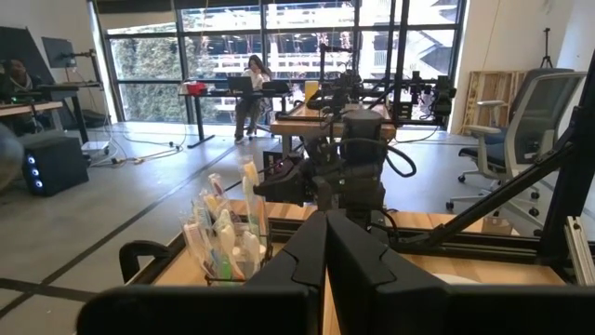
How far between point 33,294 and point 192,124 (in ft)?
11.831

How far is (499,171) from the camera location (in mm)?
2076

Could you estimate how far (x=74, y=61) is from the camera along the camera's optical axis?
3.766m

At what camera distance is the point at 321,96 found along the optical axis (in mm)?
2039

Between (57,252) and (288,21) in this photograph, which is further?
(288,21)

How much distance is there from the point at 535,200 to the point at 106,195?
12.913ft

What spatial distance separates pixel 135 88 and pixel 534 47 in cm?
577.4

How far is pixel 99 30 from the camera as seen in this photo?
472.4 centimetres

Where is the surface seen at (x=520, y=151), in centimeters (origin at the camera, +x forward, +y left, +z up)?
(202.9, -150.2, 13.0)

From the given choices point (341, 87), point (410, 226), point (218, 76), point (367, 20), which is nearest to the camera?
point (410, 226)

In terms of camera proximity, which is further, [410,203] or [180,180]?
[180,180]

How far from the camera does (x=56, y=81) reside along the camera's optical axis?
3808 mm

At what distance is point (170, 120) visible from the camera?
5047 mm

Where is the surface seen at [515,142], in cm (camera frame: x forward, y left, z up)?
(201.4, -145.9, 18.6)

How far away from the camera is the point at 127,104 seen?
16.777 feet

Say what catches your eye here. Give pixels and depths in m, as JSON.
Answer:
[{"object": "basket", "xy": [226, 265], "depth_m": 0.381}]

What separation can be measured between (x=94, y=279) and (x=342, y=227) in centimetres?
222.5

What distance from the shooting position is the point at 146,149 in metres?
4.182
